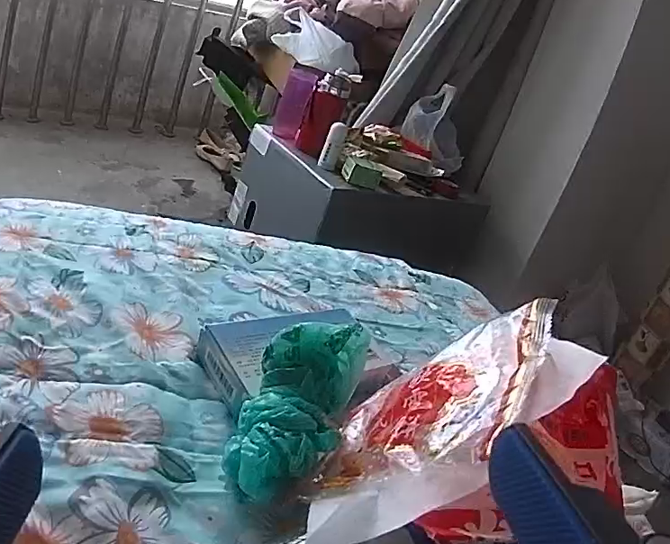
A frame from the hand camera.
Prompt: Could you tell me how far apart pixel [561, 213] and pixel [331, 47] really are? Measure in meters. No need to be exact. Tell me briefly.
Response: 0.8 m or so.

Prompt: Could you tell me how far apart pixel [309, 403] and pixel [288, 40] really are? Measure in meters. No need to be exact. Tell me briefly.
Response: 1.4 m or so.

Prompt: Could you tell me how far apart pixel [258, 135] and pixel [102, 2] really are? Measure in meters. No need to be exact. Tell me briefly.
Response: 1.1 m or so.

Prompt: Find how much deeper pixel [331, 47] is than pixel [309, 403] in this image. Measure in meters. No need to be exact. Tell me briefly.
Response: Just about 1.2 m.

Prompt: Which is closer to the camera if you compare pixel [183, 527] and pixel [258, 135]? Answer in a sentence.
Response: Pixel [183, 527] is the nearer one.

